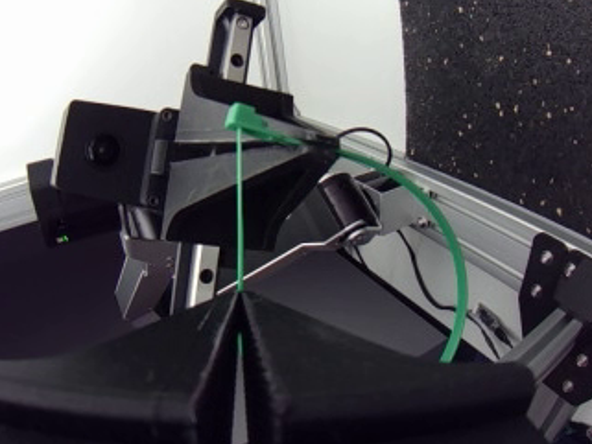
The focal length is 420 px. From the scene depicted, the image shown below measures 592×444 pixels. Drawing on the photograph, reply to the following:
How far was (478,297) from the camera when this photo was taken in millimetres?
505

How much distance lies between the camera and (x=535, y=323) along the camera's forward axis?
0.37 m

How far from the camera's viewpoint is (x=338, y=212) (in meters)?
0.47

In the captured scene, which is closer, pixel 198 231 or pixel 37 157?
pixel 198 231

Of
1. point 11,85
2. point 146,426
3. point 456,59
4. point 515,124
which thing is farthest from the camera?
point 11,85

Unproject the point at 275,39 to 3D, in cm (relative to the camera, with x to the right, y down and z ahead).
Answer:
(-3.3, -34.9, 75.0)

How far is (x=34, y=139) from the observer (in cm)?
63.7

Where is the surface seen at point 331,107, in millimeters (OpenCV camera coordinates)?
(62, -192, 690)

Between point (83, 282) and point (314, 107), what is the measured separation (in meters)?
1.67

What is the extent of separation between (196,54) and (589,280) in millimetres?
716

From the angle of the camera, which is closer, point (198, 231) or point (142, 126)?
point (198, 231)

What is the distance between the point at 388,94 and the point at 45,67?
1.878 ft

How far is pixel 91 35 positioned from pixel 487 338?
777 mm

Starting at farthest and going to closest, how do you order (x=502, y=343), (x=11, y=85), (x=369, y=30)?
(x=11, y=85) → (x=369, y=30) → (x=502, y=343)

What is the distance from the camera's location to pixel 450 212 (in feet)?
1.53

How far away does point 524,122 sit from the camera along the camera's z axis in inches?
14.12

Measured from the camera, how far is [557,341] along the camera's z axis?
0.27m

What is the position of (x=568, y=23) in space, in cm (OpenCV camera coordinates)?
(24.0, -16.1, 27.2)

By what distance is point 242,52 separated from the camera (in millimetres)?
183

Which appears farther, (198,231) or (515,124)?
(515,124)

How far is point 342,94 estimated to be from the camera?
0.65m

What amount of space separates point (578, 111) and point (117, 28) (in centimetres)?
70.3

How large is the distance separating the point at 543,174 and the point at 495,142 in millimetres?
65
